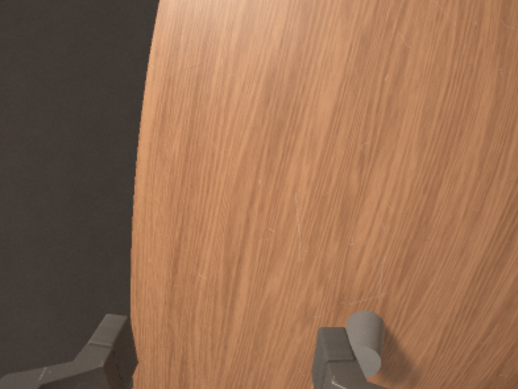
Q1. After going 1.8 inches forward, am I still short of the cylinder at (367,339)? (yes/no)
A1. yes

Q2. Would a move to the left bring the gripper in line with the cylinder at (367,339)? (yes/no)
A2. no

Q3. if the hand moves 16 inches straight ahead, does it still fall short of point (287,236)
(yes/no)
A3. no

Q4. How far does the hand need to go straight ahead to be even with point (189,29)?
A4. 7.7 inches

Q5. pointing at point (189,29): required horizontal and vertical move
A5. left by 1.8 inches; up by 5.3 inches

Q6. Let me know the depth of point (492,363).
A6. 9.7 inches

